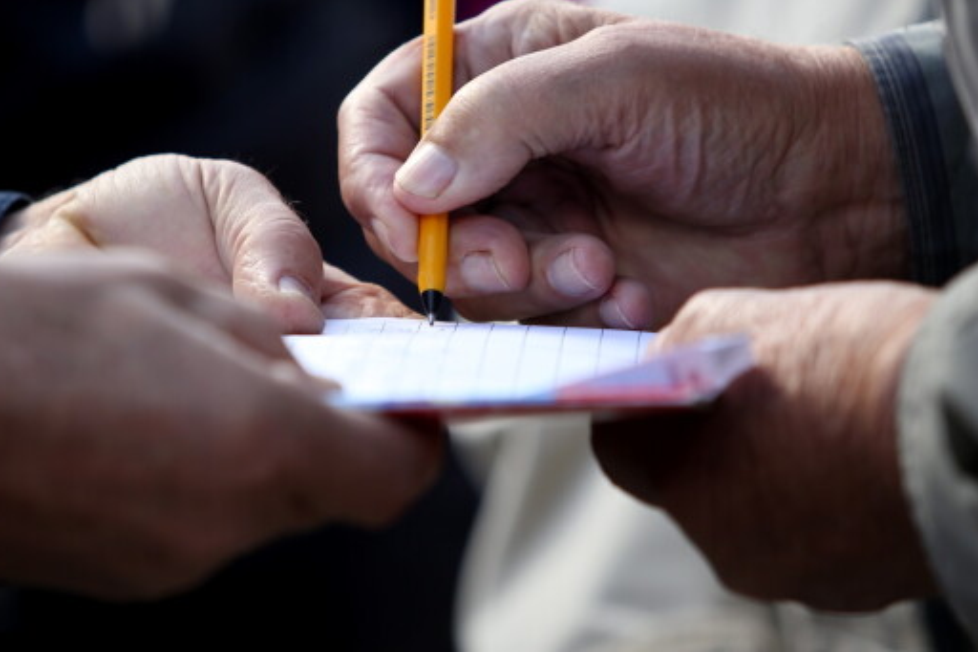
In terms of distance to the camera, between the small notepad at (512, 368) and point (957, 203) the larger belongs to point (957, 203).
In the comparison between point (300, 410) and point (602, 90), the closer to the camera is point (300, 410).
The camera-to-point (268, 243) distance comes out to 25.8 in.
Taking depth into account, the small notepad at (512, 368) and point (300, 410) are 3.0 in apart.
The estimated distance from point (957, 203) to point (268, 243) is 8.4 in.
